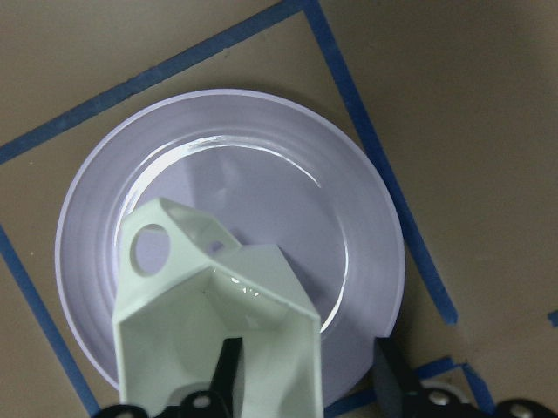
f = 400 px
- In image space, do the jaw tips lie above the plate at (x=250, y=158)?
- No
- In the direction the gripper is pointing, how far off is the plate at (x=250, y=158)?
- 9.2 cm
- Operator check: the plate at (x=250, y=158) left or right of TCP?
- Left
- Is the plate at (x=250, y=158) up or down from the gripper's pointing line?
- Up
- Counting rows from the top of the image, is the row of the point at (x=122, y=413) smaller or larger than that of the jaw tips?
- Larger
